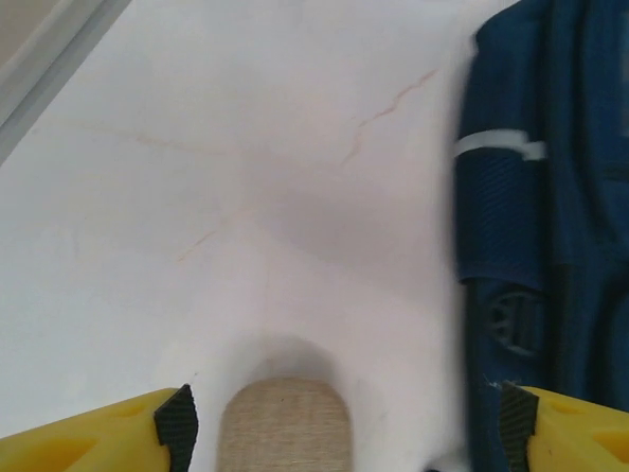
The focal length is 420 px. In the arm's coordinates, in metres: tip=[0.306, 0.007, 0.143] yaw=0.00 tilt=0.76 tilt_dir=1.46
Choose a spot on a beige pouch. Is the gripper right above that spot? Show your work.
Beige pouch: at (284, 446)
Going straight down, the gripper lands at: (323, 398)
Offset right in the image ≈ -0.017 m
Offset up in the image ≈ -0.020 m
Image right, in the arm's axes = (cos(yaw), sin(yaw)) = (cos(0.00), sin(0.00)) = (1.000, 0.000)
Image up, in the arm's axes = (-sin(yaw), cos(yaw)) = (0.000, 1.000)
Move = offset right × image right + offset up × image up = -0.017 × (1.000, 0.000) + (-0.020) × (0.000, 1.000) = (-0.017, -0.020) m
Goal = tip + move = (0.306, 0.007) + (-0.017, -0.020) = (0.289, -0.013) m
Length of the move = √((-0.017)² + (-0.020)²) = 0.026 m
Lined up (within 0.02 m)? 0.026 ≥ 0.02, so no
